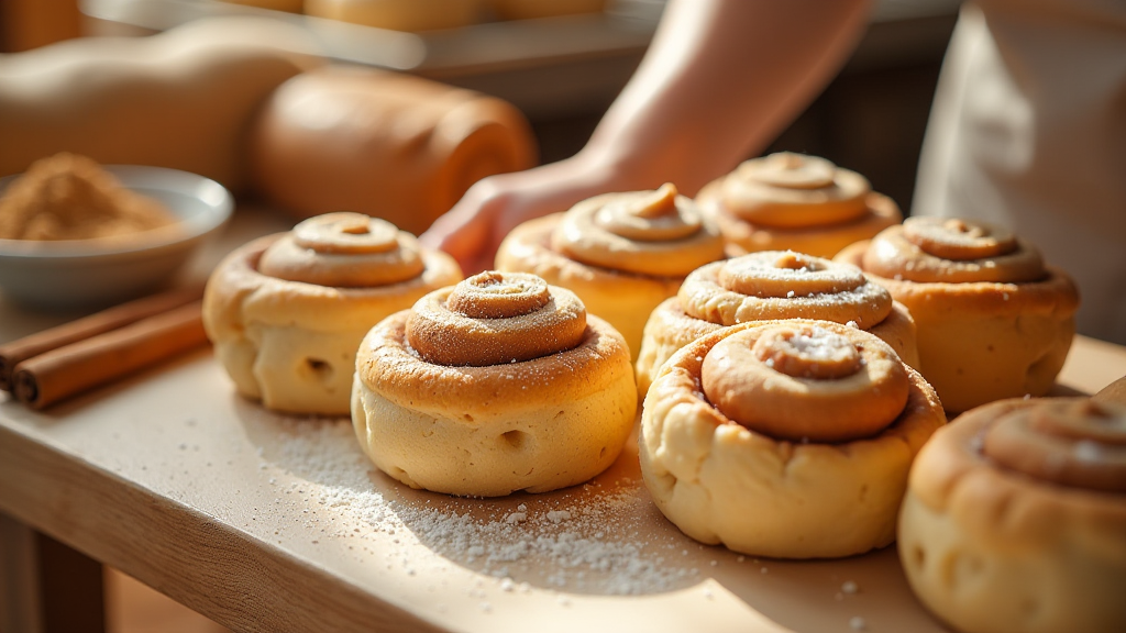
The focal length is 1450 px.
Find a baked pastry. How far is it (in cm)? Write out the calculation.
Pixel: (785, 437)
Edges: (641, 446), (945, 421)
Apparent size = sqrt((945 - 641)^2 + (446 - 421)^2) = 305 px
Real size: about 8.2 cm
Depth = focal length * real size / apparent size = 1450 * 8.2 / 305 = 39.0 cm
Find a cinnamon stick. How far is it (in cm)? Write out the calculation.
Pixel: (108, 355)
Edges: (13, 391), (200, 321)
Apparent size = sqrt((200 - 13)^2 + (391 - 321)^2) = 200 px
Real size: about 7.0 cm
Depth = focal length * real size / apparent size = 1450 * 7.0 / 200 = 50.8 cm
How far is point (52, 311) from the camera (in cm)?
58.7
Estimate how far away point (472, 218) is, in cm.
56.5
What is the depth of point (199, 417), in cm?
48.4
